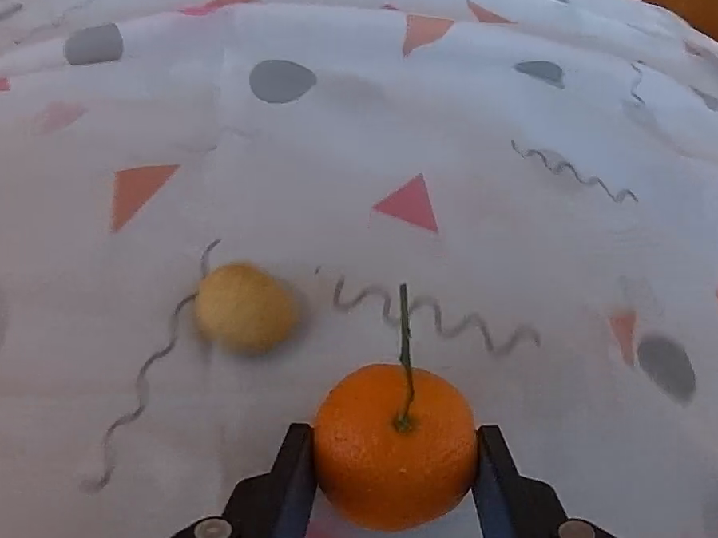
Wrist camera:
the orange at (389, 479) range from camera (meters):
0.096
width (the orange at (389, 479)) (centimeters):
3.5
